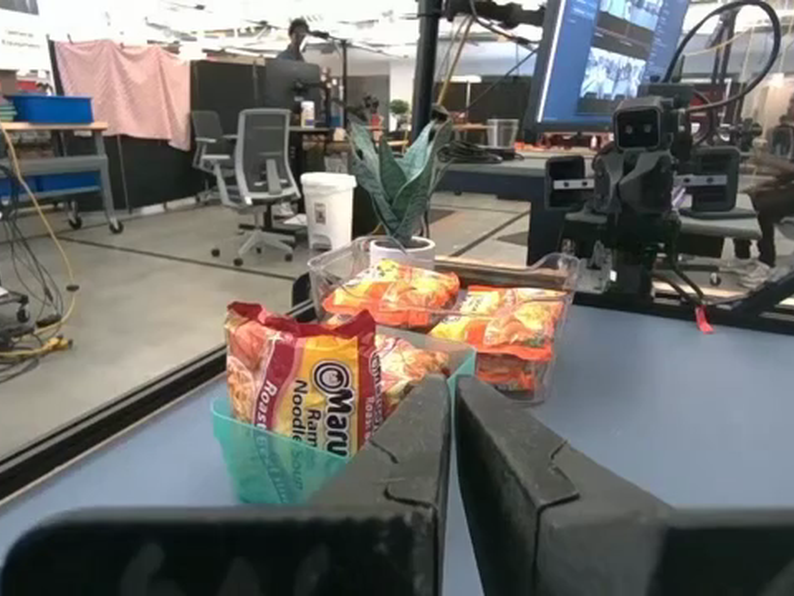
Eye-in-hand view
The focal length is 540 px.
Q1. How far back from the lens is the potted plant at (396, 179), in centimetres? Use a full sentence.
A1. The estimated depth of the potted plant at (396, 179) from the camera is 71.4 centimetres.

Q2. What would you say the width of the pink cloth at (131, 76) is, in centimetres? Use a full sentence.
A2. The physical width of the pink cloth at (131, 76) comes out to 80.9 centimetres.

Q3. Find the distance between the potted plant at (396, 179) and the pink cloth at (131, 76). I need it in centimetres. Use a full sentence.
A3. From the potted plant at (396, 179) to the pink cloth at (131, 76) it is 550.3 centimetres.

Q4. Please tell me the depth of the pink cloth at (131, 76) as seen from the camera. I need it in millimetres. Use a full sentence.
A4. In camera coordinates, the pink cloth at (131, 76) has a depth of 5120 millimetres.

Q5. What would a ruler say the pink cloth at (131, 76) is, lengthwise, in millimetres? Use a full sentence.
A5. Measured along its longest side, the pink cloth at (131, 76) is about 1145 millimetres.

